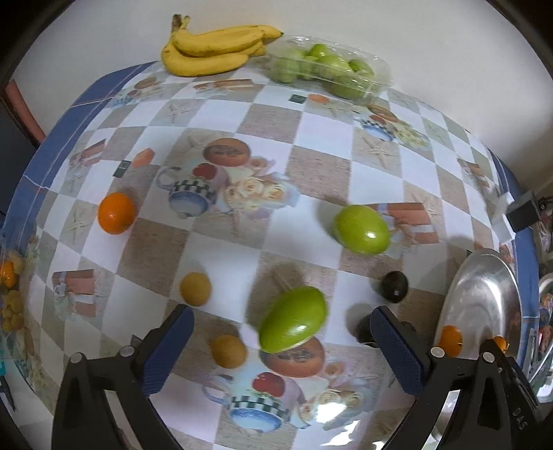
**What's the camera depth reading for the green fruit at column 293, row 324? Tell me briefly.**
12.8cm.

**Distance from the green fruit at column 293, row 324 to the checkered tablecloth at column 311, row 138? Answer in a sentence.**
My estimate is 19.1cm.

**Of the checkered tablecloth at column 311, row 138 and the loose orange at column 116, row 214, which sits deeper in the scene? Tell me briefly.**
The checkered tablecloth.

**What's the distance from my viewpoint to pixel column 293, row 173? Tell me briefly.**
Somewhere near 20.0cm.

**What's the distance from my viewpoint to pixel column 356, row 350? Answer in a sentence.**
The depth is 15.4cm.

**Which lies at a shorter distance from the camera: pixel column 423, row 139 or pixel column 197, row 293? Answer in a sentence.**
That's pixel column 197, row 293.

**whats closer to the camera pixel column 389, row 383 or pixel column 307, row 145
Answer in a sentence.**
Pixel column 389, row 383 is nearer.

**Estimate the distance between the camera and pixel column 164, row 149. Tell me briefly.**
20.1cm.

